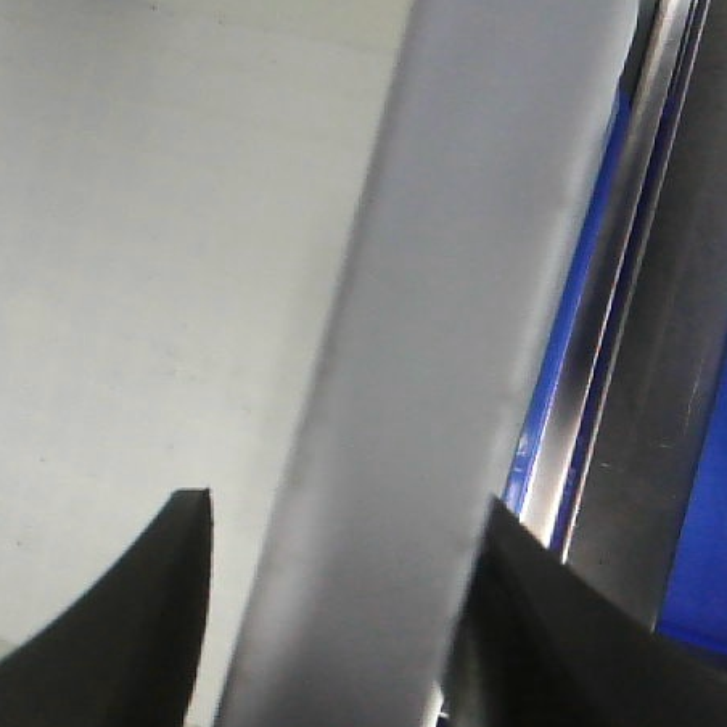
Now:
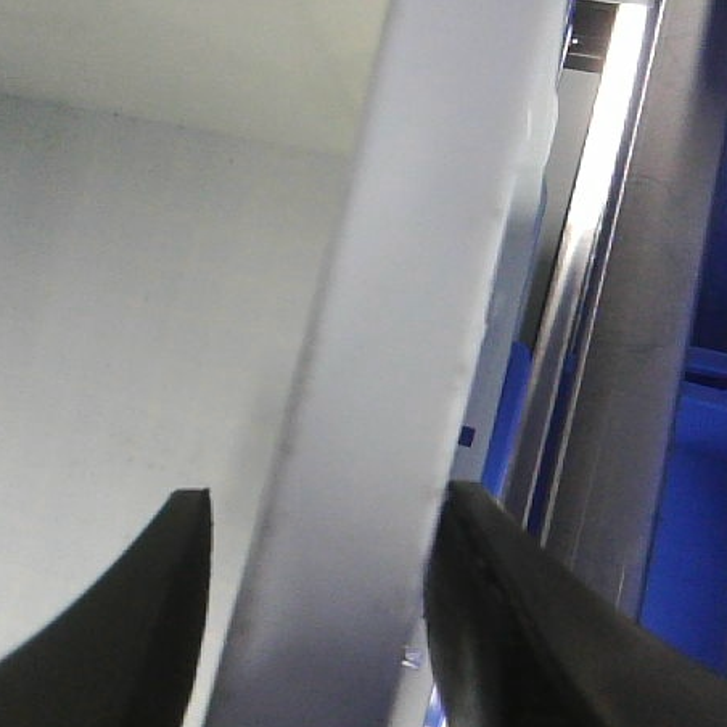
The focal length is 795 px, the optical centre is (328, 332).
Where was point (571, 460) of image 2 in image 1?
[681, 148]
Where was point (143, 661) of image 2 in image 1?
on the gripper
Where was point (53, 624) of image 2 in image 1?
on the gripper
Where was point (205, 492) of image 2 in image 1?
on the gripper
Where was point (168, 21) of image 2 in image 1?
out of view
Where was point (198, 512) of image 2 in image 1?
on the gripper
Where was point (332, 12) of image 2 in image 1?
out of view
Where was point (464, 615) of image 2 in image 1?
on the gripper
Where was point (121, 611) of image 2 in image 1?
on the gripper
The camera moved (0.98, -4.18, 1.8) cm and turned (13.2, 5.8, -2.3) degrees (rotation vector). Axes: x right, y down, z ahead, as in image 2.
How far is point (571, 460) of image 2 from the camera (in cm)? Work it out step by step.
In image 1: (681, 148)
Lens distortion: small
With the camera's turn undone = (681, 148) rotated by (-13.2, -5.8, 2.3) degrees = (584, 350)
Parallax in y = 350 - 460 = -110 px
Pixels from centre = 350 - 332 = 18 px
Depth = (focal length * move down - pixels from centre * move ahead) / parallax = (795 * (-4.18) - 18 * 1.8) / (-110) = (-3323.1 - 32.4) / (-110) = -3355.5 / (-110) = 30.5 cm
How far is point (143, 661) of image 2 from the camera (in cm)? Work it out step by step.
In image 1: it moves with the camera, so can't triangulate
Depth by eye ~ 7.2 cm
